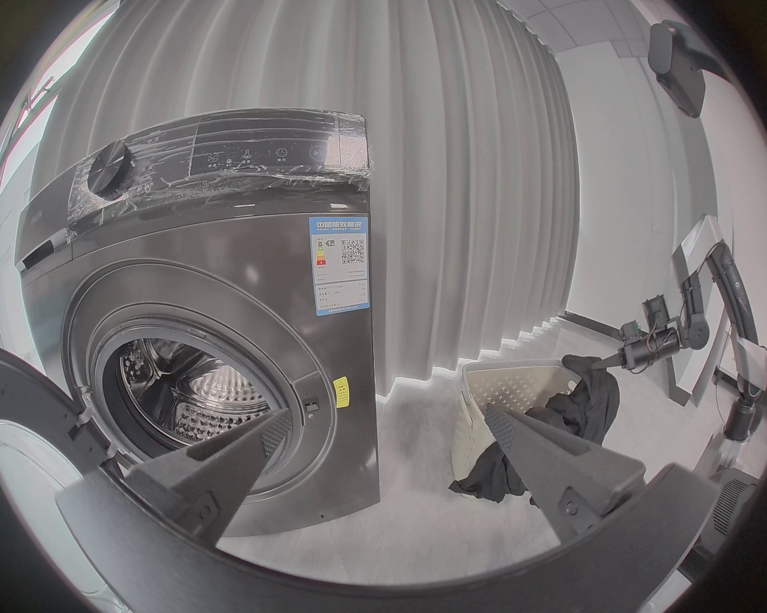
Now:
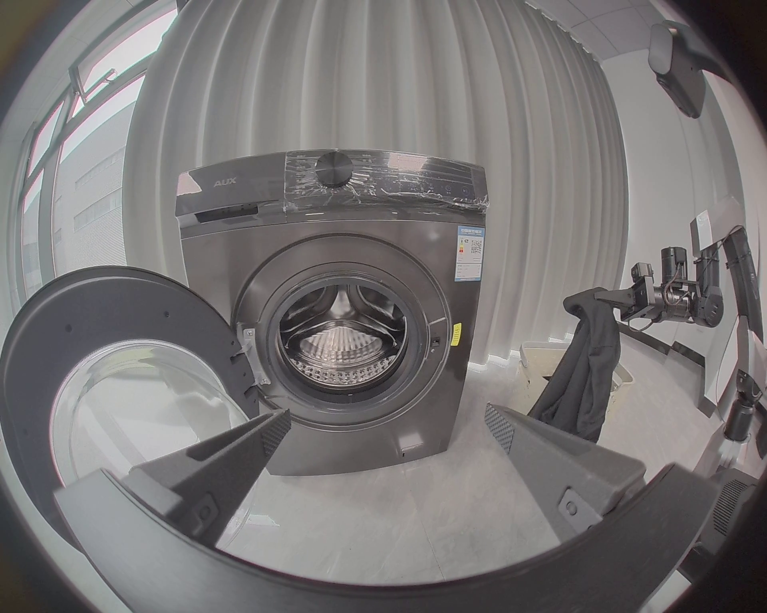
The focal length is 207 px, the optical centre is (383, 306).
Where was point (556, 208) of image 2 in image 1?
[502, 198]
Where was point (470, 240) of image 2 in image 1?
[339, 241]
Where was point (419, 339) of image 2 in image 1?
[281, 403]
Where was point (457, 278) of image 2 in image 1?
[320, 310]
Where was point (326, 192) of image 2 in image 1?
[98, 204]
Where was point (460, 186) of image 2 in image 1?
[308, 145]
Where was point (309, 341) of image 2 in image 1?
[197, 384]
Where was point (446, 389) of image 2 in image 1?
[350, 454]
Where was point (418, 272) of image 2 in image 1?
[246, 309]
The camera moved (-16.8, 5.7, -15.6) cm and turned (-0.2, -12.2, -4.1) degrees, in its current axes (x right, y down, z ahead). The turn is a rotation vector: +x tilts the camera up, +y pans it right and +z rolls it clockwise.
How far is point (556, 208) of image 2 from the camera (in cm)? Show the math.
Match in image 1: (502, 198)
Lens distortion: too large to triangulate
Estimated depth ≈ 89.4 cm
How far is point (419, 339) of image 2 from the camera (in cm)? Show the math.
Match in image 1: (281, 403)
Lens distortion: too large to triangulate
Estimated depth ≈ 43.2 cm
